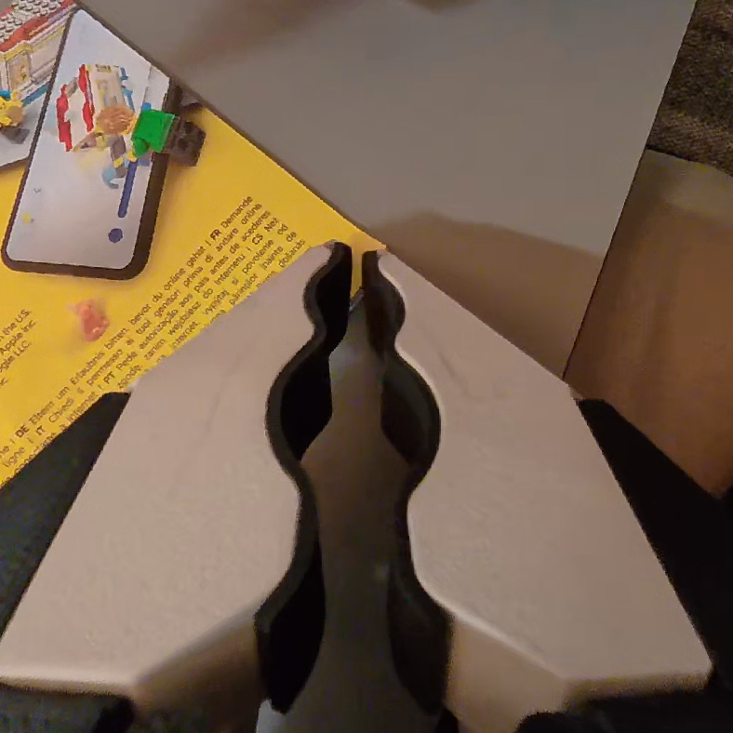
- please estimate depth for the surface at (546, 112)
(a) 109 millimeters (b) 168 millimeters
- b
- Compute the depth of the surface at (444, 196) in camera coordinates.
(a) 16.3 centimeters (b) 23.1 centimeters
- a
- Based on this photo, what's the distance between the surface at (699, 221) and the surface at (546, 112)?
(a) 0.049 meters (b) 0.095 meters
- b
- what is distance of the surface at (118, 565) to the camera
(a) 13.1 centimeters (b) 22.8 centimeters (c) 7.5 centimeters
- c
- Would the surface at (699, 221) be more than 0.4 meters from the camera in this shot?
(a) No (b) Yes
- a
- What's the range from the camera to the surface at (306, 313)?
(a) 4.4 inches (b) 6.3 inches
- a
